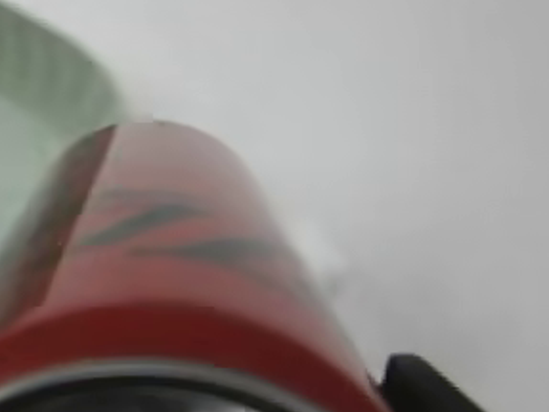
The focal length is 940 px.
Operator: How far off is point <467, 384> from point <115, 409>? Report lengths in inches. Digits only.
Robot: 12.7
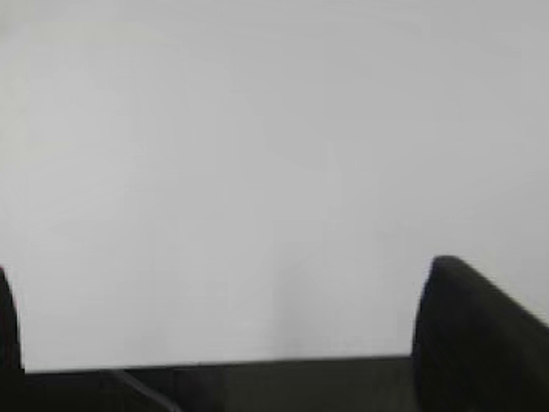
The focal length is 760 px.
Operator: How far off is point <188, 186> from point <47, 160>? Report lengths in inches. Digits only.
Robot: 2.1
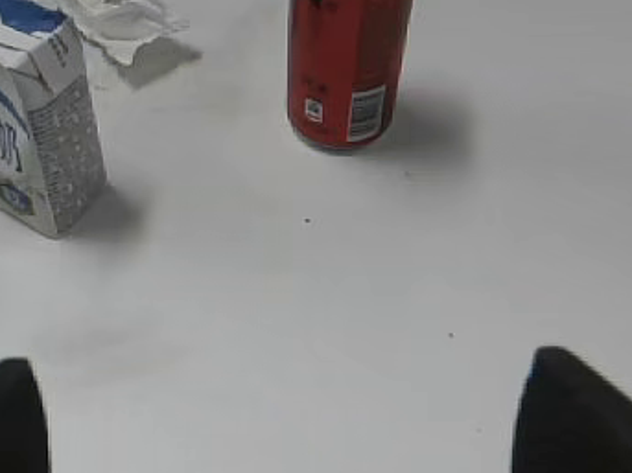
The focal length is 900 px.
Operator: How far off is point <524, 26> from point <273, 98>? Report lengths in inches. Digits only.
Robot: 6.1
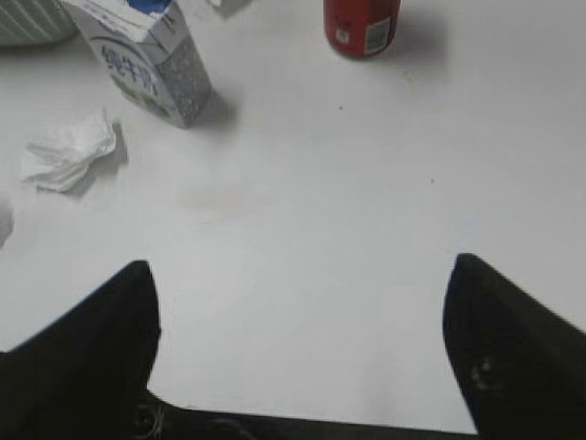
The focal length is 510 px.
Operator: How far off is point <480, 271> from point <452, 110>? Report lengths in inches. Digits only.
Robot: 11.6
